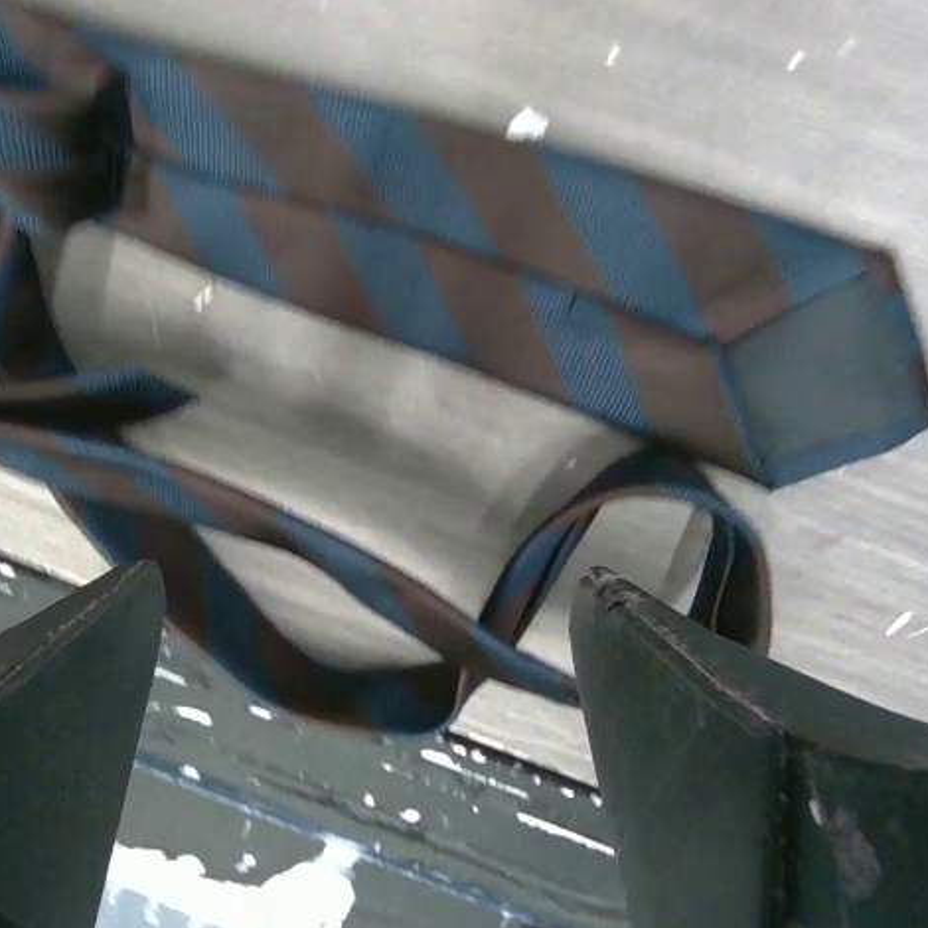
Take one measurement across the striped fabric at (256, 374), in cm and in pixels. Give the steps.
Real size ≈ 17.0 cm
Edges: (185, 635), (334, 90)
Apparent size = √((334 - 185)² + (635 - 90)²) = 565 px
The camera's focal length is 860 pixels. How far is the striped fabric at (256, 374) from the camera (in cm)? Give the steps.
Distance = focal length × real size / apparent size = 860 × 17.0 / 565 = 25.9 cm
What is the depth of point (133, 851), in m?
0.342
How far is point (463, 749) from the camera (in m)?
0.302
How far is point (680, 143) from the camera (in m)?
0.223
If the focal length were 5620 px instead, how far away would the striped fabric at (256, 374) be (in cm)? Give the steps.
Distance = focal length × real size / apparent size = 5620 × 17.0 / 565 = 169.1 cm
